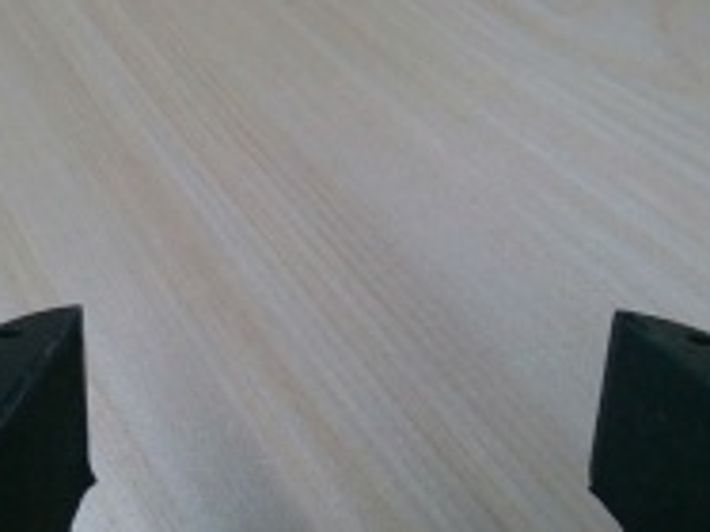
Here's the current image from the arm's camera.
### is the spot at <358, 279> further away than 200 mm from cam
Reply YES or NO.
NO

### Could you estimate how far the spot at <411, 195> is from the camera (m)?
Roughly 0.162 m.

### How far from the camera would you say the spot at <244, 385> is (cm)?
Approximately 14.2 cm.

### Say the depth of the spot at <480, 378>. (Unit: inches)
It's roughly 5.5 in from the lens.

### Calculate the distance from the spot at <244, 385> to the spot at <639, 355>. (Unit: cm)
Just about 7.1 cm.

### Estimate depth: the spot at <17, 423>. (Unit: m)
Close to 0.072 m.

